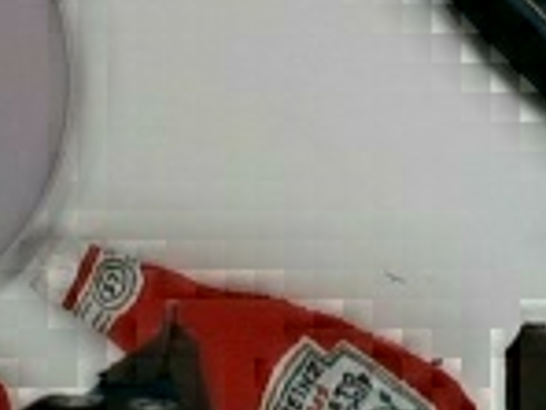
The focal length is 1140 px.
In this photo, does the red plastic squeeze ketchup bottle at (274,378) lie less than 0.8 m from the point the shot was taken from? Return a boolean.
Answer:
True
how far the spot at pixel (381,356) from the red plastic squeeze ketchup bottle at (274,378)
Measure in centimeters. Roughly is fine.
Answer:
5 cm
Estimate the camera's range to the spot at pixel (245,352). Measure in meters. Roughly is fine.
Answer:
0.50 m
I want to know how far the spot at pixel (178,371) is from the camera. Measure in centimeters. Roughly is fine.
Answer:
14 cm
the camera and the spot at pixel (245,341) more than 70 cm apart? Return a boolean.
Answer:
False
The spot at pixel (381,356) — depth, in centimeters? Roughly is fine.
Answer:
51 cm
